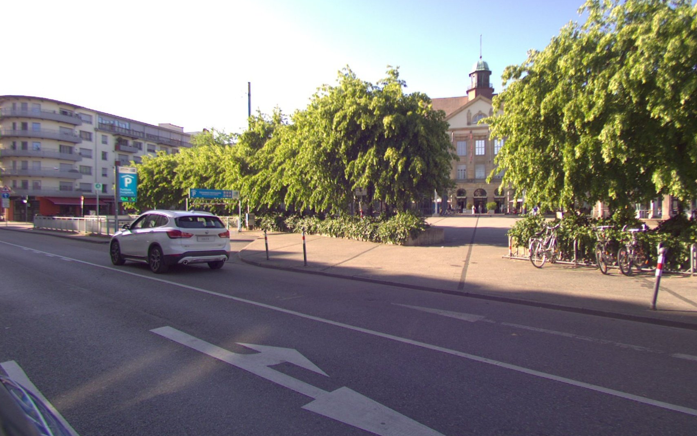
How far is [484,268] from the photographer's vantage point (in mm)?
11571

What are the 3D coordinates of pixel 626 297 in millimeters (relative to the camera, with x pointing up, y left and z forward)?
(-1449, -5222, 7564)

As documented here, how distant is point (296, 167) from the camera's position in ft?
74.2

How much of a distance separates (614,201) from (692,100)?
2.53 meters

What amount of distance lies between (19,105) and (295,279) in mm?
71722

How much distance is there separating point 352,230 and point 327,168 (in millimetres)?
3131

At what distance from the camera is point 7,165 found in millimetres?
62245

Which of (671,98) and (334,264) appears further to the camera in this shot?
(334,264)

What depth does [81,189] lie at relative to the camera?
225ft

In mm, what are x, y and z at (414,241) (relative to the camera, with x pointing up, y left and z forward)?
(-874, -2599, 15993)

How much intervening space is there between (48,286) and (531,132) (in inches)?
494

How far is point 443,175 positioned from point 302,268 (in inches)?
297

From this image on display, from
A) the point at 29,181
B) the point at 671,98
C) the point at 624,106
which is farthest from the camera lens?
the point at 29,181

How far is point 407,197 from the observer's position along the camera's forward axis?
55.1ft

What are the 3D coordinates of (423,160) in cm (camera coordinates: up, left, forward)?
(257, -348, 1872)

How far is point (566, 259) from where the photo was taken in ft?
36.8

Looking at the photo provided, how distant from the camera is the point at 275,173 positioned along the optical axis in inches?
1015

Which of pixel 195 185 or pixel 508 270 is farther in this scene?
pixel 195 185

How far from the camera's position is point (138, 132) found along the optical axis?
7912cm

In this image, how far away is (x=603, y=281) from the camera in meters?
9.17

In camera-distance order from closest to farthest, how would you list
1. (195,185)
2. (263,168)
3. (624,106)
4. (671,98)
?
1. (671,98)
2. (624,106)
3. (263,168)
4. (195,185)

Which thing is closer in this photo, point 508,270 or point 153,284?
point 153,284

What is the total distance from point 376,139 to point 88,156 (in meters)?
69.4
